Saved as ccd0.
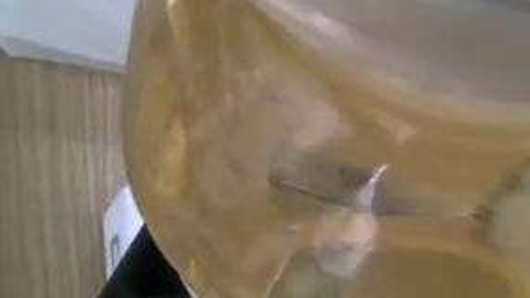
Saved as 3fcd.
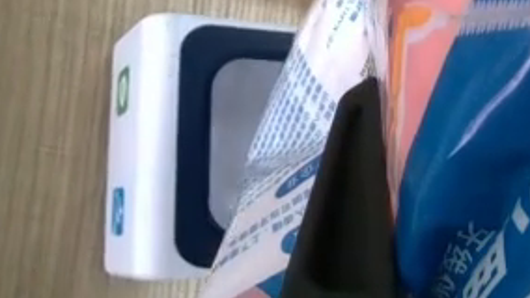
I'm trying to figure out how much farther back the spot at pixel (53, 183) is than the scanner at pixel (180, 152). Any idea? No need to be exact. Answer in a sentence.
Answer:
The depth of the spot at pixel (53, 183) exceeds that of the scanner at pixel (180, 152) by 4 cm.
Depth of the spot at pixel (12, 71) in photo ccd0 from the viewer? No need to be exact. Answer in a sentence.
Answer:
From the look of it, the spot at pixel (12, 71) in photo ccd0 is 30 cm from the camera.
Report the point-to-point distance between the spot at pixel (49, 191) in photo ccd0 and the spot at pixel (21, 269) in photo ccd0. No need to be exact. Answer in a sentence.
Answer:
The segment joining the spot at pixel (49, 191) in photo ccd0 and the spot at pixel (21, 269) in photo ccd0 has a length of 3 cm.
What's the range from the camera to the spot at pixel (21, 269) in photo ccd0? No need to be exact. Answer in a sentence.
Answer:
Looking through the camera, the spot at pixel (21, 269) in photo ccd0 is about 27 cm away.
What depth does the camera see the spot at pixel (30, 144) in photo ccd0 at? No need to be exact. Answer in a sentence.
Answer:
The photo places the spot at pixel (30, 144) in photo ccd0 at a depth of 29 cm.
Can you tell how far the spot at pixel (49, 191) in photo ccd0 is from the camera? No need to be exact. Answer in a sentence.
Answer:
Measured from the camera, the spot at pixel (49, 191) in photo ccd0 is 28 cm away.
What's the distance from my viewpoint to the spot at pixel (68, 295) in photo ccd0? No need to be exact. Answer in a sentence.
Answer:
From the lens, the spot at pixel (68, 295) in photo ccd0 is about 27 cm away.
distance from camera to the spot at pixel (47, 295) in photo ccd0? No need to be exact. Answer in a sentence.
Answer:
The camera sees the spot at pixel (47, 295) in photo ccd0 at a depth of 27 cm.
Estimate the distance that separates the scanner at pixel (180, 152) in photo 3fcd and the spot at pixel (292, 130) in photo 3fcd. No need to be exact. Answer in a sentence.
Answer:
The straight-line distance between the scanner at pixel (180, 152) in photo 3fcd and the spot at pixel (292, 130) in photo 3fcd is 8 cm.
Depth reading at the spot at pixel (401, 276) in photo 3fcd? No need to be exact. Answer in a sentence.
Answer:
The spot at pixel (401, 276) in photo 3fcd sits 7 cm from the camera.
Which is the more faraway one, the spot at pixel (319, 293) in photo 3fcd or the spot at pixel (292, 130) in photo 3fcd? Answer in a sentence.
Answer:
Of the spot at pixel (319, 293) in photo 3fcd and the spot at pixel (292, 130) in photo 3fcd, the one sitting further away is the spot at pixel (292, 130) in photo 3fcd.
